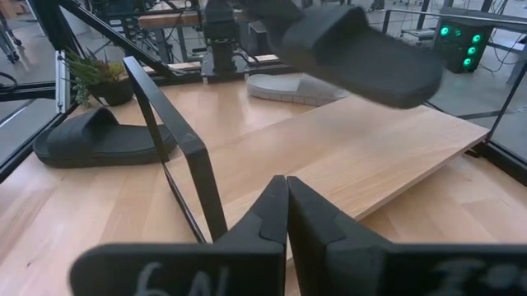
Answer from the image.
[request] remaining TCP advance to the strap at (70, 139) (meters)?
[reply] approx. 0.278m
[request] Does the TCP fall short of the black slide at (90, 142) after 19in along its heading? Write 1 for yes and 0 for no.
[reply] 0
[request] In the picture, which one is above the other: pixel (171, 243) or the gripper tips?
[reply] the gripper tips
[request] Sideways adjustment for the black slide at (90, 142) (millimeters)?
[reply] left by 271mm
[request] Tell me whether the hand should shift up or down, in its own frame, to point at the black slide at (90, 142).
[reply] down
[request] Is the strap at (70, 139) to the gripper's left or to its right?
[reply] left
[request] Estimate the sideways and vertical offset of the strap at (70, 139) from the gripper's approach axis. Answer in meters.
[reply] left by 0.295m, then down by 0.072m
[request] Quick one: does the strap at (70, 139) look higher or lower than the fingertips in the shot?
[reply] higher
